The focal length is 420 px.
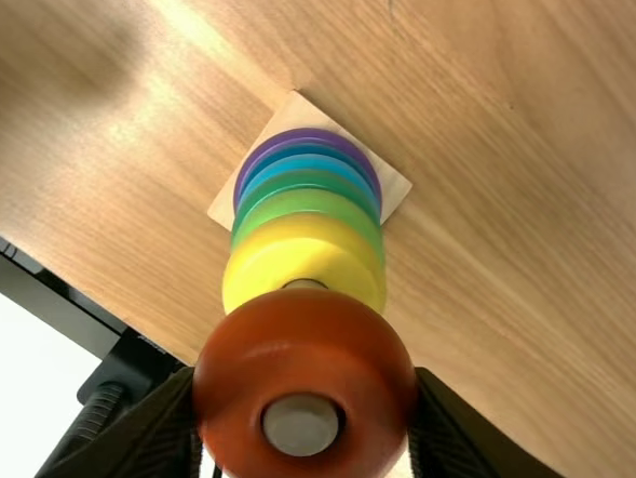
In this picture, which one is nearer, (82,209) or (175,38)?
(175,38)

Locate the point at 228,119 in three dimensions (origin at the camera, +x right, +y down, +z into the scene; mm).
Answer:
(-51, -68, 237)

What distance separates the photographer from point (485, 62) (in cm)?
22.8

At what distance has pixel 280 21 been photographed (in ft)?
0.72

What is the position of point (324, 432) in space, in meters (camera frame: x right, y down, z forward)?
(0.001, 0.034, 0.074)

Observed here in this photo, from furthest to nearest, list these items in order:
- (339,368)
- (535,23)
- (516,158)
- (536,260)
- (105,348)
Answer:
(105,348)
(536,260)
(516,158)
(535,23)
(339,368)

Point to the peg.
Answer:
(301, 425)

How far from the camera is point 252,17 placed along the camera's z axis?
0.717ft

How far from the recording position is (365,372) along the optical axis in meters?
0.07

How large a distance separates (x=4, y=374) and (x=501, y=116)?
0.38m

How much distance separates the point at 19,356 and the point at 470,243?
323 mm

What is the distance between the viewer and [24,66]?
22.5cm

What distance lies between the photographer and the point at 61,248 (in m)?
0.26

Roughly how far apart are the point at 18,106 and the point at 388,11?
213mm

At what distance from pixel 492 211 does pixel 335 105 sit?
0.12 meters

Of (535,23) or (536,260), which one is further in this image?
(536,260)

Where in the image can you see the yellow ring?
[306,260]

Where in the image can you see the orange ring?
(306, 349)

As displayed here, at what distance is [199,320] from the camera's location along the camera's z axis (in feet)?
0.93

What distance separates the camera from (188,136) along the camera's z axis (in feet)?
0.79
